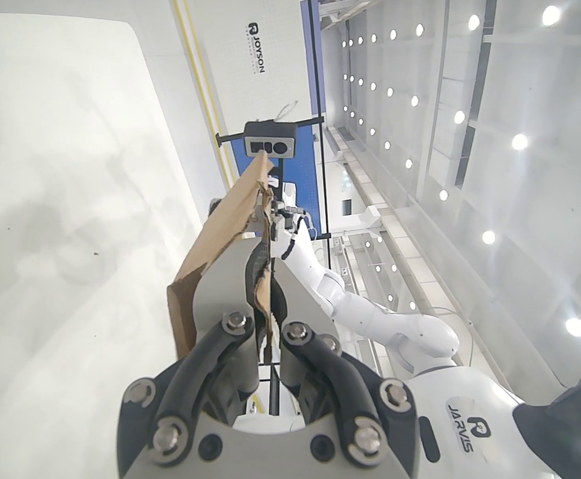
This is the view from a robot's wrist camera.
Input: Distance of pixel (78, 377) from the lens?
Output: Approx. 0.26 m
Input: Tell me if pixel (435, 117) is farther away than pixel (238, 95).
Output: Yes
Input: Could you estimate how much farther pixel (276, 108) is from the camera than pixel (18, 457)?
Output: Approx. 2.64 m
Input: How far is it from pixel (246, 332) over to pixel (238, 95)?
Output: Approx. 3.12 m
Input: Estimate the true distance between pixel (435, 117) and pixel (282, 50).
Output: Approx. 3.93 m
